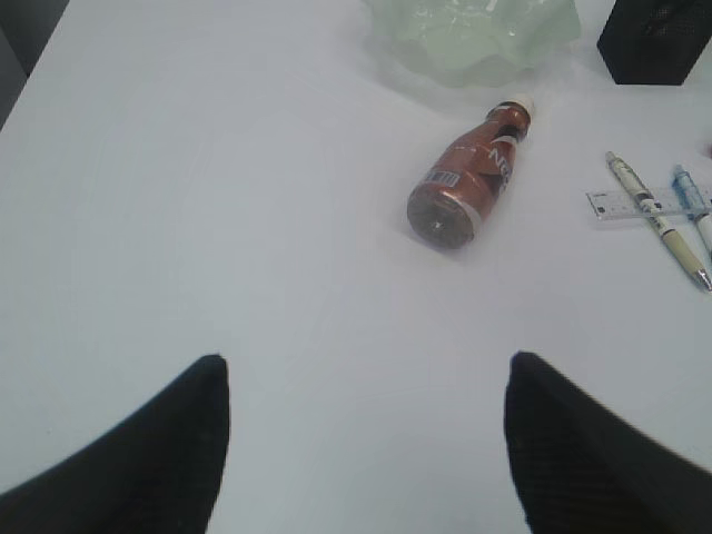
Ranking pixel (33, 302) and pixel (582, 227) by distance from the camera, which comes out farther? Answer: Pixel (582, 227)
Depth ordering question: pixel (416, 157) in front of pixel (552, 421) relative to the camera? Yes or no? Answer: No
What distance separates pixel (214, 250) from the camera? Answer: About 416mm
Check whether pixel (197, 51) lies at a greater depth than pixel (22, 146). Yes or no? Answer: Yes
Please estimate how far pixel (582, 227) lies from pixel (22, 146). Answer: About 474mm
